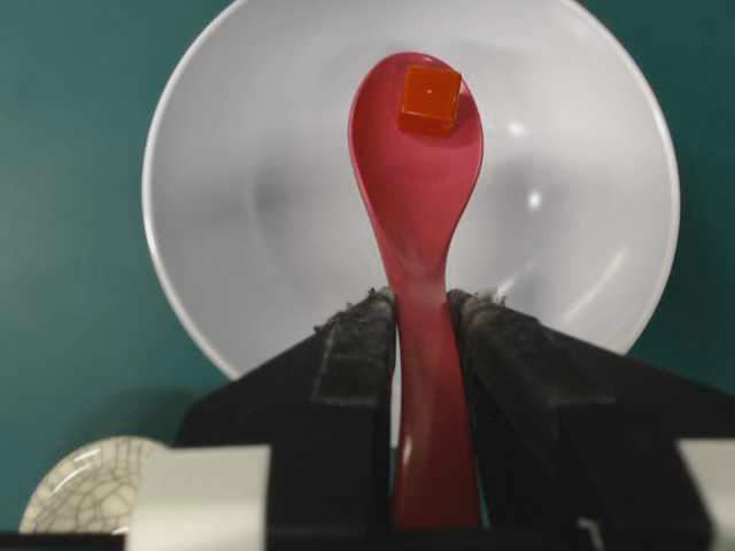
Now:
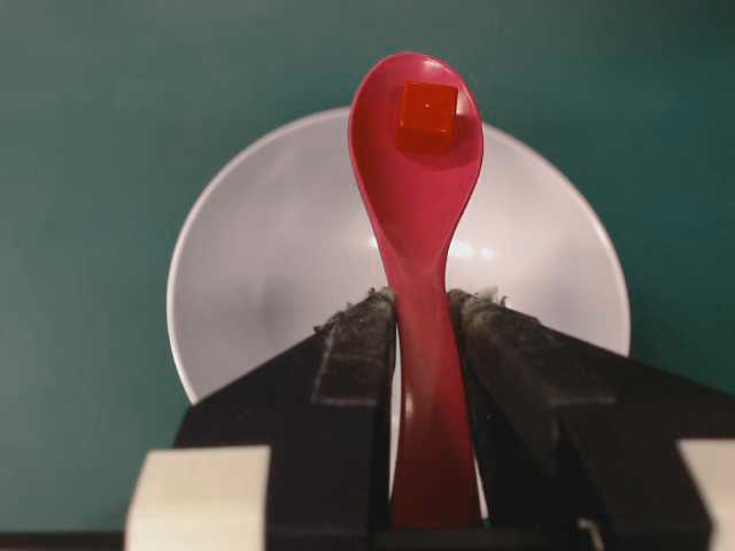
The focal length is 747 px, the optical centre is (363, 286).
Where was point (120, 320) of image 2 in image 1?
[107, 196]
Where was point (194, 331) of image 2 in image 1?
[178, 226]
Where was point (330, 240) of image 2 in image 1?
[336, 104]
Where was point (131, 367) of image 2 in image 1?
[122, 250]
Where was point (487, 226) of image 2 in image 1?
[519, 87]
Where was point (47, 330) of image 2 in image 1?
[29, 208]
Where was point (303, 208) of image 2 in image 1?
[303, 68]
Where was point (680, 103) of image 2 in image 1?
out of view
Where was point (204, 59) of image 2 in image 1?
out of view
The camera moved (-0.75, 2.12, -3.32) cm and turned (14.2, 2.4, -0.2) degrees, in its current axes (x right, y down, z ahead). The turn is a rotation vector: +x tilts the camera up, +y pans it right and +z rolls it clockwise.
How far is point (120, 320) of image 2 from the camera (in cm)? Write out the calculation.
In image 1: (107, 196)
Lens distortion: small
Without the rotation = (107, 196) rotated by (-14.2, -2.4, 0.2) degrees = (71, 381)
Disparity in y = 381 - 320 = 61 px
Pixels from centre = 381 - 286 = 95 px
Depth = (focal length * move down - pixels from centre * move ahead) / disparity = (747 * 2.12 - 95 * (-3.32)) / 61 = (1583.64 - (-315.4)) / 61 = 1899.04 / 61 = 31.1 cm
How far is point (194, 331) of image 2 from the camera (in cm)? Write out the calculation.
In image 1: (178, 226)
Lens distortion: small
Without the rotation = (178, 226) rotated by (-14.2, -2.4, 0.2) degrees = (142, 412)
Disparity in y = 412 - 331 = 81 px
Pixels from centre = 412 - 286 = 126 px
Depth = (focal length * move down - pixels from centre * move ahead) / disparity = (747 * 2.12 - 126 * (-3.32)) / 81 = (1583.64 - (-418.32)) / 81 = 2001.96 / 81 = 24.7 cm
